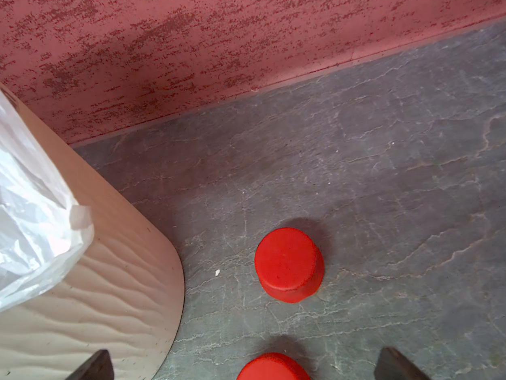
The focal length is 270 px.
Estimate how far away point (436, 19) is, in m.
0.378
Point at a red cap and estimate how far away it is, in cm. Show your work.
Position in the image: (288, 257)
Edge pixels: (259, 280), (318, 248)
Size in the image = √((318 − 259)² + (280 − 248)²) = 67 px
True size ≈ 6.5 cm
Depth = focal length × true size / size in the image = 270 × 6.5 / 67 = 26.2 cm
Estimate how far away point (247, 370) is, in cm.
24.0
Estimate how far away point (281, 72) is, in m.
0.451
